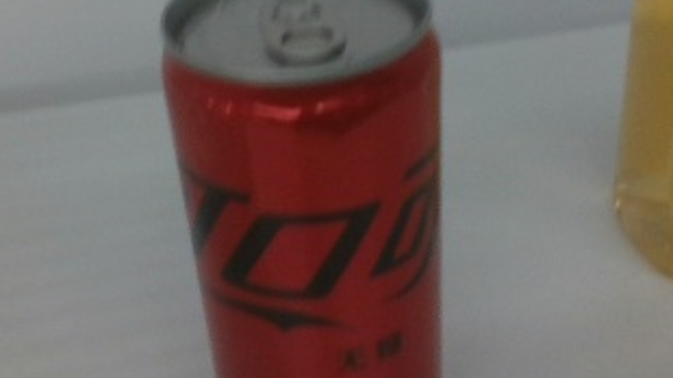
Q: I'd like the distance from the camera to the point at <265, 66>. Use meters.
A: Roughly 0.181 meters
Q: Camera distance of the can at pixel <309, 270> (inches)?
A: Roughly 7.8 inches
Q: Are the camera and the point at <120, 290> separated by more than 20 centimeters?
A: Yes
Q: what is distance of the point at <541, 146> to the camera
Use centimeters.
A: Roughly 41.4 centimeters
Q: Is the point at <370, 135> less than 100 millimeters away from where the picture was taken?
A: No
